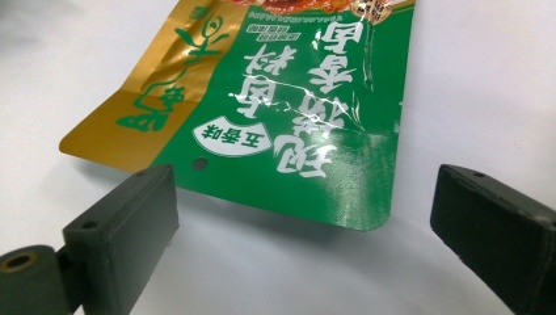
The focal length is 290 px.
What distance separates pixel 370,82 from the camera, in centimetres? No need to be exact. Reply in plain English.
The camera sees pixel 370,82 at a depth of 15 centimetres.

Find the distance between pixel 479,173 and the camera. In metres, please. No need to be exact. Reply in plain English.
Pixel 479,173 is at a depth of 0.08 metres.

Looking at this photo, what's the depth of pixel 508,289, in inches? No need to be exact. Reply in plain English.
Pixel 508,289 is at a depth of 3 inches.

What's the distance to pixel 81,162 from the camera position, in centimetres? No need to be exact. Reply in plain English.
Pixel 81,162 lies at roughly 16 centimetres from the camera.

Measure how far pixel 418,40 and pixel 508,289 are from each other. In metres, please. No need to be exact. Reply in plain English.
Going straight from pixel 418,40 to pixel 508,289 covers 0.15 metres.

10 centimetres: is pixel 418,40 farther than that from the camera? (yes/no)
Yes.

